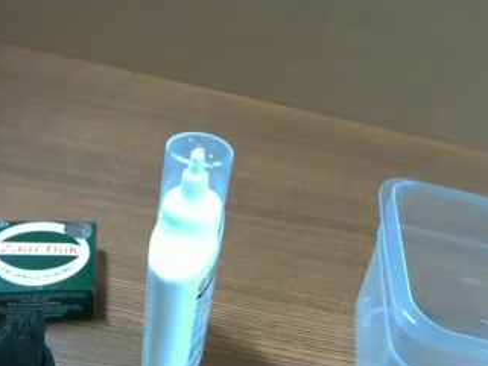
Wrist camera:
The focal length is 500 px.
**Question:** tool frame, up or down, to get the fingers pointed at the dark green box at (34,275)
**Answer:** down

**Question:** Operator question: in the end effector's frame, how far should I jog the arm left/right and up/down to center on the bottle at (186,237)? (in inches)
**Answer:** 1.7 inches to the left, 1.9 inches down

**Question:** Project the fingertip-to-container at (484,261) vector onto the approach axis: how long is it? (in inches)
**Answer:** 7.7 inches

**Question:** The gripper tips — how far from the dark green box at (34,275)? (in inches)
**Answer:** 9.1 inches

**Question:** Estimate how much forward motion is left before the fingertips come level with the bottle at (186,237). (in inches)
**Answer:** 4.1 inches

